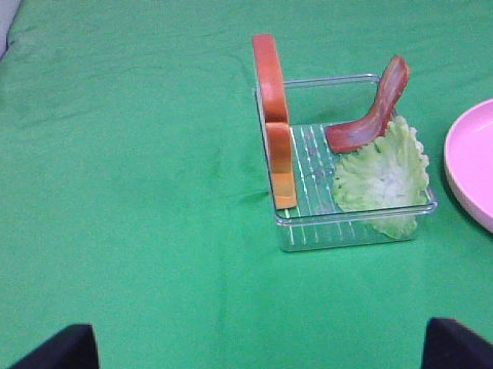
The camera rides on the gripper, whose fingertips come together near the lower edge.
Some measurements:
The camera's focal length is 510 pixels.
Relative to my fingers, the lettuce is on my right.
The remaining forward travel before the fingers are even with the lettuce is three hundred sixty-five millimetres.
